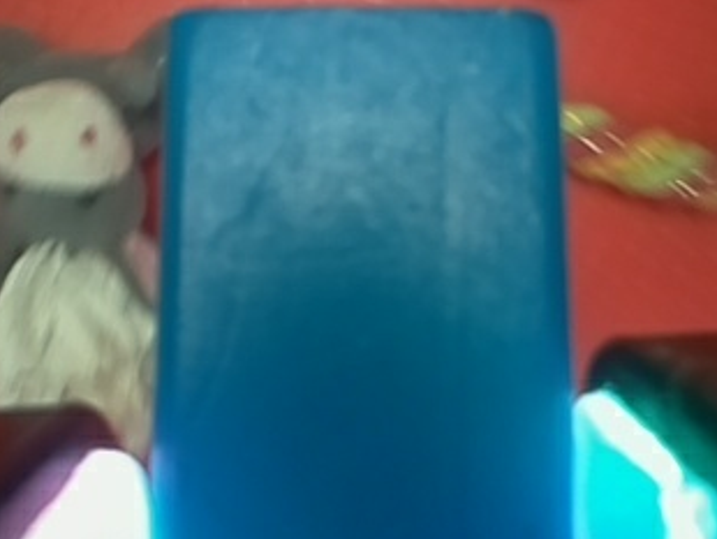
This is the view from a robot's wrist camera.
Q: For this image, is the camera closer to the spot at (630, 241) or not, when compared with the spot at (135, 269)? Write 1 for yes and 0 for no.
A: 0
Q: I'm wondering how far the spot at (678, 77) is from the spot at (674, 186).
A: roughly 3.4 cm
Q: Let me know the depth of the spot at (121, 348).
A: roughly 18.4 cm
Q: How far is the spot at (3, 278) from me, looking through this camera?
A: roughly 18.5 cm
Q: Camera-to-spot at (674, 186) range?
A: roughly 20.1 cm
